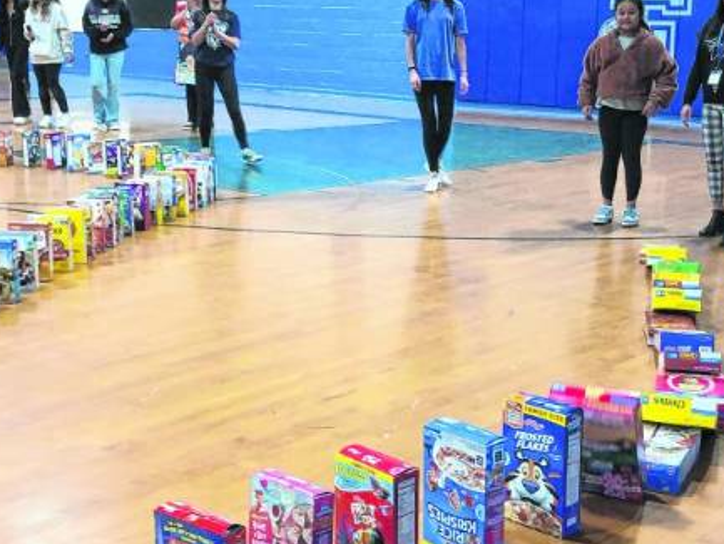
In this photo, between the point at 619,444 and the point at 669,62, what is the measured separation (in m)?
4.15

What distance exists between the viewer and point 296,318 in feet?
16.1

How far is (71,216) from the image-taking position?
5.69m

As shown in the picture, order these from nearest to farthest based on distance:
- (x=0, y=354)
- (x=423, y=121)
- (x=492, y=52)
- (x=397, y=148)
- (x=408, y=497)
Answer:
(x=408, y=497), (x=0, y=354), (x=423, y=121), (x=397, y=148), (x=492, y=52)

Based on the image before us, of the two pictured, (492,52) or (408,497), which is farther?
(492,52)

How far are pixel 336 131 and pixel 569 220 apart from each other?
18.3 ft

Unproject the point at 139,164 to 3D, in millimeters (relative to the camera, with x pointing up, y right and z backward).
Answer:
(752, -1561, -8090)

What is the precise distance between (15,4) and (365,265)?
7.54 meters

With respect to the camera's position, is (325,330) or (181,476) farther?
(325,330)

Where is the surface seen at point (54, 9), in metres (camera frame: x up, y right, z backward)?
(2.57, -3.00, -11.32)

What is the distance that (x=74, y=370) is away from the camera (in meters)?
4.21

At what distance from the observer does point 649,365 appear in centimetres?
425

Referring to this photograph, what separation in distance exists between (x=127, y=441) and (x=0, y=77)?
17581 millimetres

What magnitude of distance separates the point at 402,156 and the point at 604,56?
12.4 ft

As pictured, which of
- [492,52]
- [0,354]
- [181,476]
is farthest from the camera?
[492,52]

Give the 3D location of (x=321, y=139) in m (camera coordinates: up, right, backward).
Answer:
(1.35, -0.41, -11.61)

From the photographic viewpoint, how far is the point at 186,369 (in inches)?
166

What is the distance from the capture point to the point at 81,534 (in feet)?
9.48

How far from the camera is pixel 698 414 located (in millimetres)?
3466

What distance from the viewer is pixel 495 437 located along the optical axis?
8.97 feet

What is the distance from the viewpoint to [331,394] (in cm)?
395

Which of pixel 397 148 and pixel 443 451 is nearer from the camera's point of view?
pixel 443 451

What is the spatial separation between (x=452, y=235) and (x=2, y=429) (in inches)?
142
